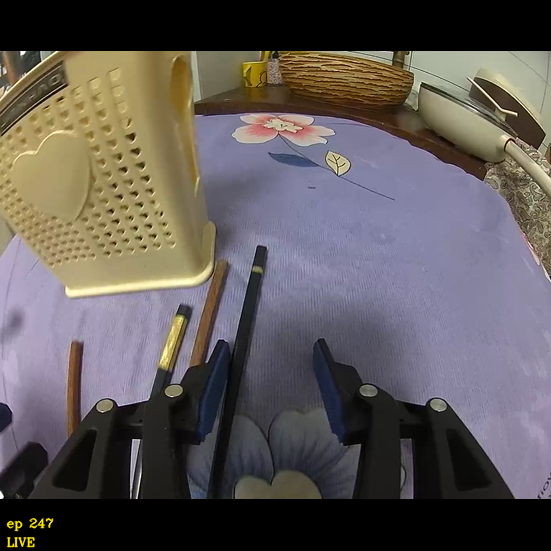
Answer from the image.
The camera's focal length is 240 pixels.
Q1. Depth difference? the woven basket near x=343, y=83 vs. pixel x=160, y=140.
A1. roughly 0.328 m

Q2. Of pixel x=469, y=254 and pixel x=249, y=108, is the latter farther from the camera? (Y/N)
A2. Y

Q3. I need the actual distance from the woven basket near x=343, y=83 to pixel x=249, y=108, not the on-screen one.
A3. roughly 0.240 m

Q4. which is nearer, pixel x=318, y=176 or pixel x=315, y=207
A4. pixel x=315, y=207

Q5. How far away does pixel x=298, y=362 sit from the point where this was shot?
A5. roughly 0.123 m

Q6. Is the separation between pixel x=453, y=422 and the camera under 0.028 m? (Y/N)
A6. N

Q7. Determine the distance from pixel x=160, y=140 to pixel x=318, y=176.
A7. roughly 0.187 m

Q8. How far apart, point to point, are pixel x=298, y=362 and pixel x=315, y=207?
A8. roughly 0.131 m

